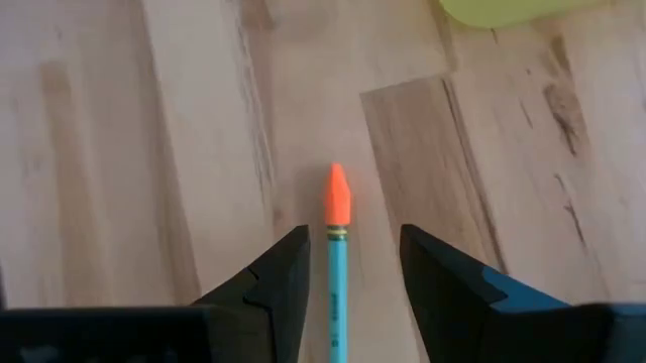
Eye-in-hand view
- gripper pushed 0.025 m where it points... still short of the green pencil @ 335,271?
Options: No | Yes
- No
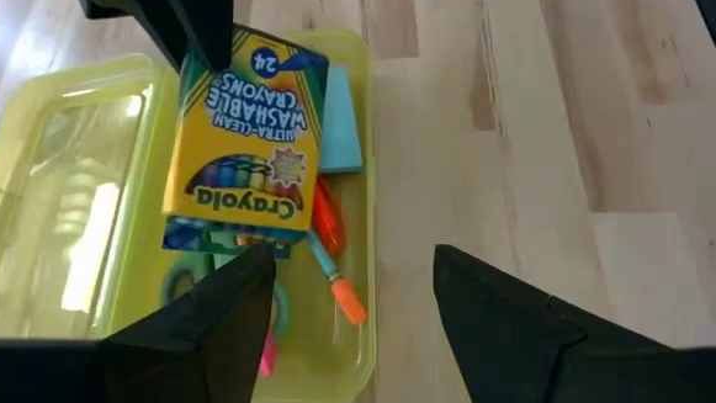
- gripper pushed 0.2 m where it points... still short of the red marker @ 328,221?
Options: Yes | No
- No
